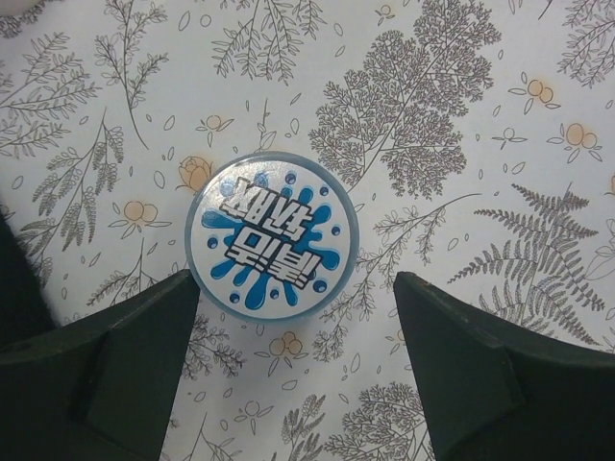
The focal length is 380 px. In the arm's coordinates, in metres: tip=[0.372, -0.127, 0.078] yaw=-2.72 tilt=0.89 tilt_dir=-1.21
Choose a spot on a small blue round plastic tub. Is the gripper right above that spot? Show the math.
Small blue round plastic tub: at (273, 236)
Where the gripper would land: (296, 279)
Gap right in the image: about -0.009 m
Gap up in the image: about 0.017 m
Image right, in the arm's axes = (cos(yaw), sin(yaw)) = (cos(-2.72), sin(-2.72)) = (-0.912, -0.409)
Image up, in the arm's axes = (-sin(yaw), cos(yaw)) = (0.409, -0.912)
Move = gap right * image right + gap up * image up = -0.009 * (-0.912, -0.409) + 0.017 * (0.409, -0.912) = (0.015, -0.012) m
New position = tip + move = (0.372, -0.127) + (0.015, -0.012) = (0.387, -0.139) m
Length of the move = sqrt(0.015^2 + (-0.012)^2) = 0.019 m
Lined up (within 0.02 m)? 0.019 < 0.02, so yes
